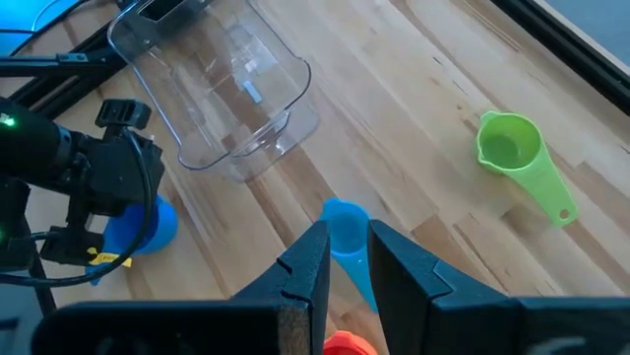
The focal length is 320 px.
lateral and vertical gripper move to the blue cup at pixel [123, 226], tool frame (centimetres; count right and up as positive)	[-25.1, -13.3]
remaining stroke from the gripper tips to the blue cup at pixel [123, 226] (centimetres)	24.3
